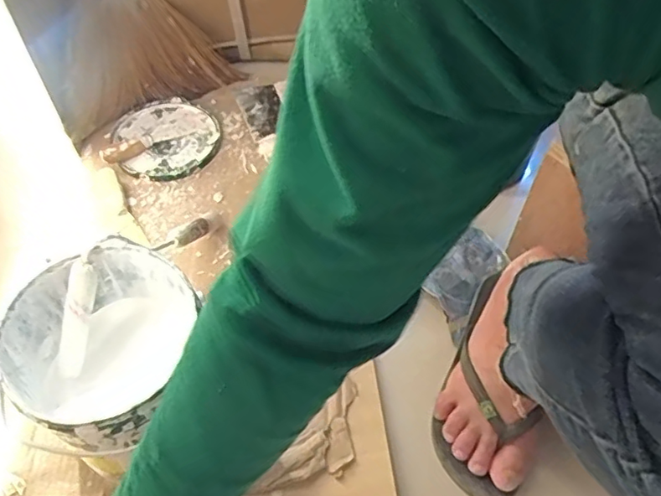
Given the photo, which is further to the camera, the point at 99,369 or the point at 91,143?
the point at 91,143

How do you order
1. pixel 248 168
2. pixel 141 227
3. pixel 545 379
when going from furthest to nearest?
pixel 248 168, pixel 141 227, pixel 545 379

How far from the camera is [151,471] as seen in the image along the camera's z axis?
0.353 m

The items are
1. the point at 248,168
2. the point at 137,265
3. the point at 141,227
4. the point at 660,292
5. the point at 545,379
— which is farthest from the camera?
the point at 248,168

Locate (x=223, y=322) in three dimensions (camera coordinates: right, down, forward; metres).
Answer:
(-0.064, 0.044, 0.335)

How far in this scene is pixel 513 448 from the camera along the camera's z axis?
1.950ft

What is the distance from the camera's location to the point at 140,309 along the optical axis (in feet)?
1.951

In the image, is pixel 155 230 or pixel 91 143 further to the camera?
pixel 91 143

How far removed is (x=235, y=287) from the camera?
34.1 centimetres

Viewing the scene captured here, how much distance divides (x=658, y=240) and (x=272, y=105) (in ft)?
2.466

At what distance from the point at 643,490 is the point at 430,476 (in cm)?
68.4

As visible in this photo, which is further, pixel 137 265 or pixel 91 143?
pixel 91 143

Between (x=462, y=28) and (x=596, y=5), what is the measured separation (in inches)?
1.39

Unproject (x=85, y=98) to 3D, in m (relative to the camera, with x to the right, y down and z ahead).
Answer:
(-0.358, -0.219, 0.811)

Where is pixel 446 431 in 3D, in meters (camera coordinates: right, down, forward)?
(0.123, 0.197, 0.619)

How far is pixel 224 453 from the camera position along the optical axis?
1.161 feet

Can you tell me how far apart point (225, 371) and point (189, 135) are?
2.044 feet

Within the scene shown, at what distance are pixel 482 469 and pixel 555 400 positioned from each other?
301 millimetres

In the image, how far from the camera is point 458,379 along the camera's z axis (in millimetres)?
638

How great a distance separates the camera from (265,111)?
92.9 centimetres

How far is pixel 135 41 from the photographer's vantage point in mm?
869

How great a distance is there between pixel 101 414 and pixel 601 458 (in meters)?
0.494

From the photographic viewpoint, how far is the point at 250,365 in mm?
340
